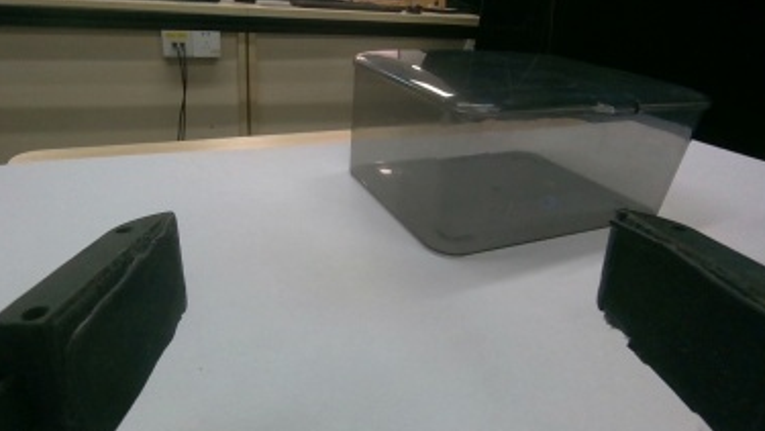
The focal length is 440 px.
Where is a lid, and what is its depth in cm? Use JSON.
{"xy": [498, 84], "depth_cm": 28.2}
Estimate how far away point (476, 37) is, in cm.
140.5
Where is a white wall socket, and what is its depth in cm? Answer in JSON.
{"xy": [200, 41], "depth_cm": 134.3}
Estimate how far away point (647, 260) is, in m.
0.077
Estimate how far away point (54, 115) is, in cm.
128.5
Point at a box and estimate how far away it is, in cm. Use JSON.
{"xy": [511, 144], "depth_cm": 25.9}
